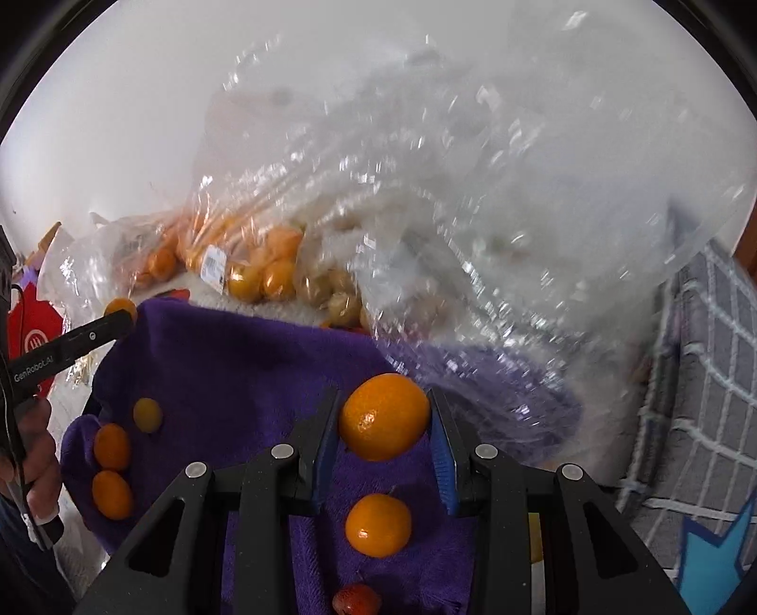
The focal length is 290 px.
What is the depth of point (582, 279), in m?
0.110
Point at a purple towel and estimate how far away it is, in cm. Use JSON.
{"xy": [232, 381], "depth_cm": 18.7}
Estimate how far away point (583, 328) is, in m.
0.117
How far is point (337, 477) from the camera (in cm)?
14.1
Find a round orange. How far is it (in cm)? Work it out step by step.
Position in the image: (384, 417)
Opposite edges: (356, 389), (412, 446)
Span in pixels = sqrt((412 - 356)**2 + (446 - 389)**2) = 80 px
Actual span ~ 3.0 cm
Depth = focal length * actual span / span in pixels = 290 * 3.0 / 80 = 10.9 cm
